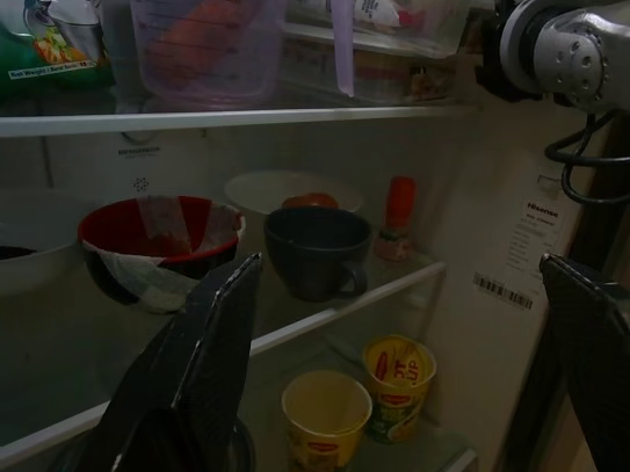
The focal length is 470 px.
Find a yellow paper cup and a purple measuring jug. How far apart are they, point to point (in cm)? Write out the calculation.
Yellow paper cup: pixel (326, 406), depth ≈ 48.4 cm
Purple measuring jug: pixel (207, 2), depth ≈ 27.9 cm
Difference in the image plane ≈ 33.2 cm
Depth difference = 48.4 − 27.9 = 20.5 cm
Distance = √(difference in the image plane² + depth difference²) = √(33.2² + 20.5²) = 39.0 cm
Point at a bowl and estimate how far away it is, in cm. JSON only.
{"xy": [151, 247], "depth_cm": 40.8}
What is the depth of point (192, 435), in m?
0.067
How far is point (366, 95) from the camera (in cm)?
39.9
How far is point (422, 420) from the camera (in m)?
0.572
